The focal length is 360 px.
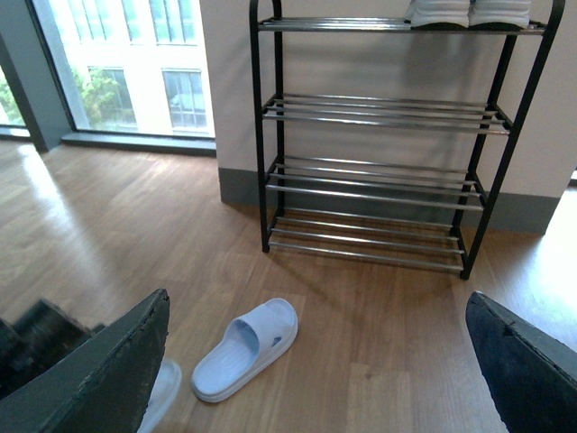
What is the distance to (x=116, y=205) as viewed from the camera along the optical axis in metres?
1.215

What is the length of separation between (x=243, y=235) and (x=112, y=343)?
98.0 centimetres

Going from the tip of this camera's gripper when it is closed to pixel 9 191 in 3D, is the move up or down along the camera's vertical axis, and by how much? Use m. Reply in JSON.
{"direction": "up", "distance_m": 0.128}

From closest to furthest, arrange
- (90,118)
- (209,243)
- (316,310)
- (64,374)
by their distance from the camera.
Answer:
(64,374) → (316,310) → (209,243) → (90,118)

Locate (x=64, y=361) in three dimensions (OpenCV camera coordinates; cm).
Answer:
(-4.3, 2.7, 6.8)

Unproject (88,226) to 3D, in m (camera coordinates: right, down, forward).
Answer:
(-0.619, 0.018, 1.104)

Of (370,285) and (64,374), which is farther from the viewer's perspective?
(370,285)

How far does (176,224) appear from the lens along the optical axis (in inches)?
43.58

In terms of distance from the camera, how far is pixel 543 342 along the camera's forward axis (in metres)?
0.076

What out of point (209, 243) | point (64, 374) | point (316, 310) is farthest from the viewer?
point (209, 243)

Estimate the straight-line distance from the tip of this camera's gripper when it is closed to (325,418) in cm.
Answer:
59.8

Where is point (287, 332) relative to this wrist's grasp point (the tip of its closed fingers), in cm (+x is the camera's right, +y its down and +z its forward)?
(-1.1, 19.8, 60.8)

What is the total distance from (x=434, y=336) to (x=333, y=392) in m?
0.250

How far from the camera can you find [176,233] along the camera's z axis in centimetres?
106.8

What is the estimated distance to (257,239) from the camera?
103.6 centimetres

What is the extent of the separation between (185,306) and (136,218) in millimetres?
455

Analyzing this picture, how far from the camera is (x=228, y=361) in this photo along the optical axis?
0.672m

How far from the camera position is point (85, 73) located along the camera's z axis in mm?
1546

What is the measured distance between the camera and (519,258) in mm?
940

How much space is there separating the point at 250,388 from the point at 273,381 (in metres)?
0.045

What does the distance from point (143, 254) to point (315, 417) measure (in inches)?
24.71

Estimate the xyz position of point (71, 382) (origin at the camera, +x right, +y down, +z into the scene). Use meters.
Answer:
(-0.039, 0.029, 0.064)

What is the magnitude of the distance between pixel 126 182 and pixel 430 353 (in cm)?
116.4

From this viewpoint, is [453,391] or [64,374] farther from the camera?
[453,391]

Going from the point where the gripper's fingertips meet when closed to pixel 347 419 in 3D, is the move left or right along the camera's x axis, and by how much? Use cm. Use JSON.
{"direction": "right", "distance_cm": 9.1}

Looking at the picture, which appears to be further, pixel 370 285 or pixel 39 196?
pixel 39 196

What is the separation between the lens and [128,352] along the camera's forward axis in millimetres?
76
